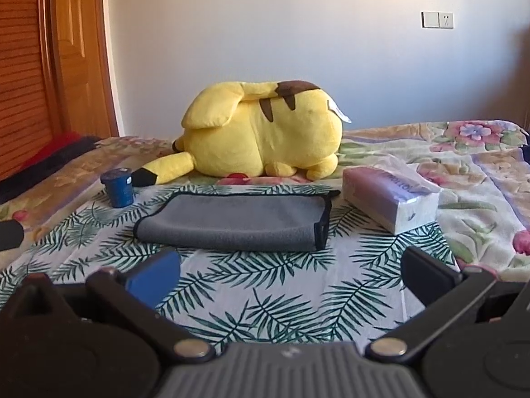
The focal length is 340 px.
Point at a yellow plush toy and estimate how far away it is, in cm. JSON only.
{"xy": [249, 128], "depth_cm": 76.0}
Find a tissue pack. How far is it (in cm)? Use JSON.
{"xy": [389, 191], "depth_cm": 47.9}
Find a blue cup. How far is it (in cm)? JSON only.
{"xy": [118, 181], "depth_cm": 59.2}
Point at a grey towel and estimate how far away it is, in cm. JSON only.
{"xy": [211, 222], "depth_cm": 52.0}
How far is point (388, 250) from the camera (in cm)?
43.7
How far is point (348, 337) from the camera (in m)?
0.30
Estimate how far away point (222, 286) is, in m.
0.39
